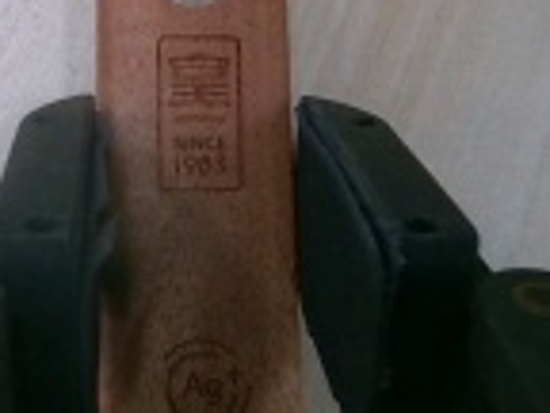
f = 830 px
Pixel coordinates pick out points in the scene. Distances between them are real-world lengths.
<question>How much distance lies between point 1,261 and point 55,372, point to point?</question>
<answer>10 mm</answer>
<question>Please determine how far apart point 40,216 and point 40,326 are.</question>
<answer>9 mm</answer>
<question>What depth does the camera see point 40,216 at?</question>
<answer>70 mm</answer>
